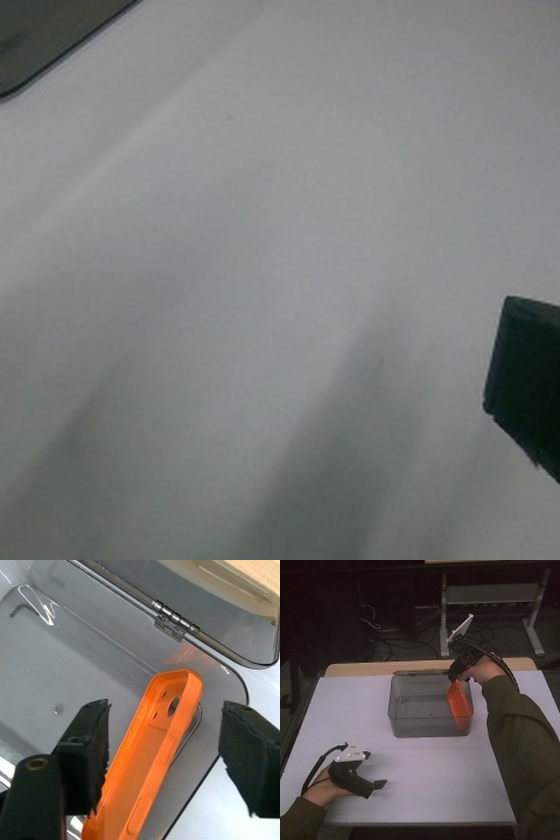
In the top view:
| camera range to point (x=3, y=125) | 15.0 centimetres |
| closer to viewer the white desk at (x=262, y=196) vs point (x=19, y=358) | Point (x=19, y=358) |
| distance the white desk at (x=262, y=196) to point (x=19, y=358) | 8.3 centimetres |
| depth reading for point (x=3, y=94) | 15.4 centimetres |
